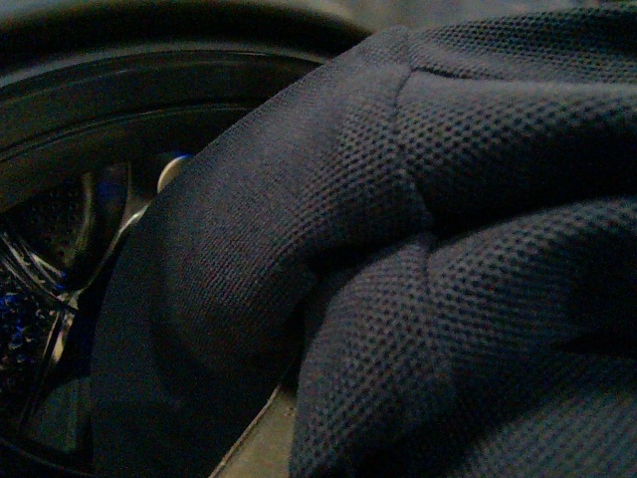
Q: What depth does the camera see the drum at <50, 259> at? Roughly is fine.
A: Roughly 0.57m.
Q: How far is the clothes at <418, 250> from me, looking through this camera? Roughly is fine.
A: Roughly 0.06m.
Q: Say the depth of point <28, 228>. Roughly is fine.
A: Roughly 0.55m.
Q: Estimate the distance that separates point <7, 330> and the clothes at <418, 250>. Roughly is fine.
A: Roughly 0.62m.
